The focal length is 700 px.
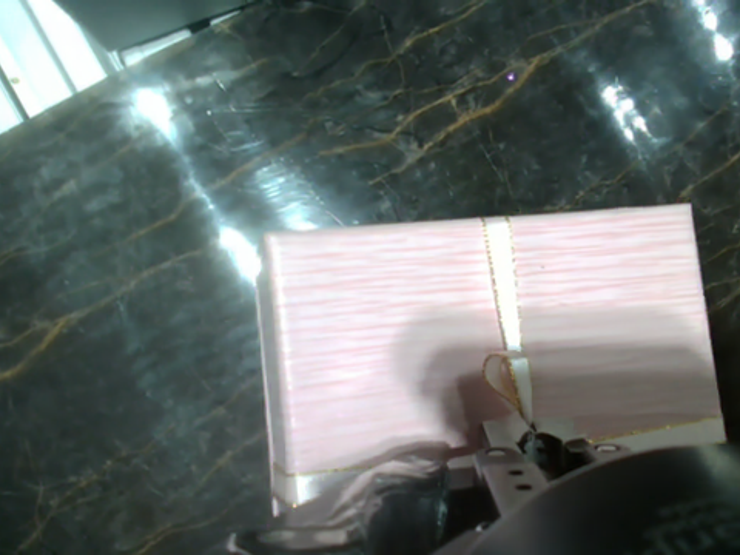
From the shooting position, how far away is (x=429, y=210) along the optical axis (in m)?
0.338

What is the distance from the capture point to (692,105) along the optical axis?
1.121ft

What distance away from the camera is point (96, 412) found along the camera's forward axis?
1.084 feet

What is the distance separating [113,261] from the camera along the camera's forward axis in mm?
335

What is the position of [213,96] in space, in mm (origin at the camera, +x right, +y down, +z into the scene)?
(-75, -87, 340)

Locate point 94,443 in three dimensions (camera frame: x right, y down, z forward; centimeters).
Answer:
(-12.7, 7.6, 33.0)

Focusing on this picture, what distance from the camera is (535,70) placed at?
1.121 feet

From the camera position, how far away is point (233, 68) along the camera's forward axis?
34.1cm

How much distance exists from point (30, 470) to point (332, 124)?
213mm

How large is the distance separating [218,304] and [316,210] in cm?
6.5

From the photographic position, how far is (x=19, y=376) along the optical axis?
331mm

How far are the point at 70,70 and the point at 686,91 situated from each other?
0.984 ft

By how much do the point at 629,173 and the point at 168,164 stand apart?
22.3cm

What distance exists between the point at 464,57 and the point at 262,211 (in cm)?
12.4

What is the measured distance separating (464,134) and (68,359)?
215 millimetres

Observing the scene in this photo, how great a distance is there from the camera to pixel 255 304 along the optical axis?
334mm

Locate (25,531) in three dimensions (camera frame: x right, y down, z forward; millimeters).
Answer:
(-157, 116, 327)

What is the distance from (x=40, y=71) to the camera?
34.2 centimetres
